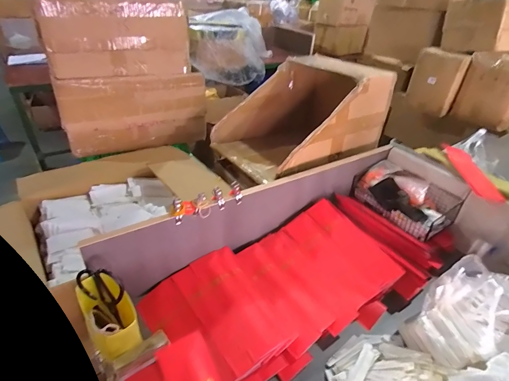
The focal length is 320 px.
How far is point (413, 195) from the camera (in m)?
0.909
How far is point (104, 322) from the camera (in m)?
0.552
